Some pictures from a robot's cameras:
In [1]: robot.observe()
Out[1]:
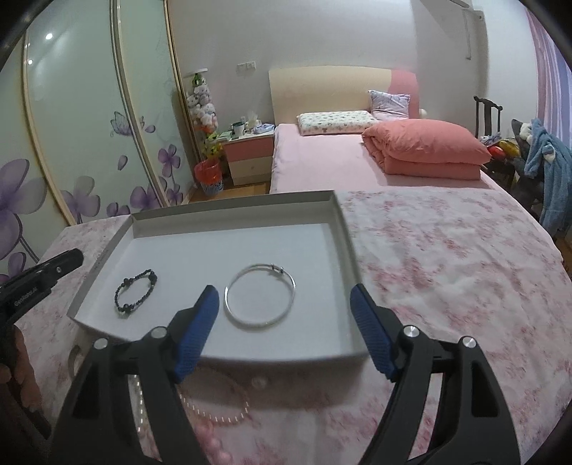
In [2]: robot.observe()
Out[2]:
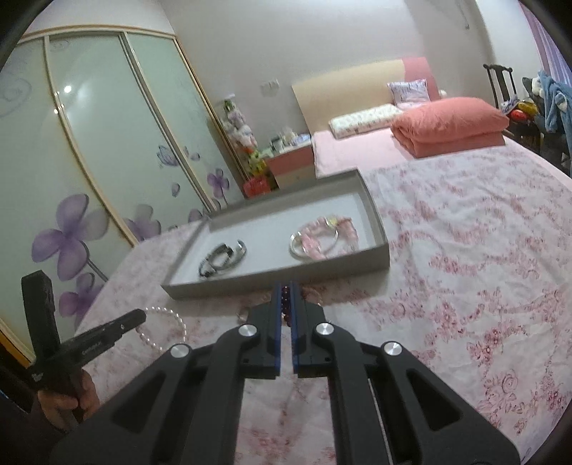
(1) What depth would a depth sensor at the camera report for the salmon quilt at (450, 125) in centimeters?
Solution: 76.7
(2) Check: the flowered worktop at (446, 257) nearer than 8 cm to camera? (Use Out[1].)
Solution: Nope.
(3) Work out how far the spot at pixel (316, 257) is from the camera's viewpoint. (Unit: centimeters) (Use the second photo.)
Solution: 25.6
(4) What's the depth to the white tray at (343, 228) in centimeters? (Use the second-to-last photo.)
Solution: 22.4
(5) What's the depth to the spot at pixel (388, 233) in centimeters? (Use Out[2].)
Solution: 25.2
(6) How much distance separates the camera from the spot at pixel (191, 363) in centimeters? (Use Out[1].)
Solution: 6.7
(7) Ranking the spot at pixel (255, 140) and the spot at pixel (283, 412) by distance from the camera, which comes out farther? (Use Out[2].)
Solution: spot at pixel (255, 140)
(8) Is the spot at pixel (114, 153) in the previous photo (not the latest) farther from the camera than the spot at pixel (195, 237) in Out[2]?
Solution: Yep.
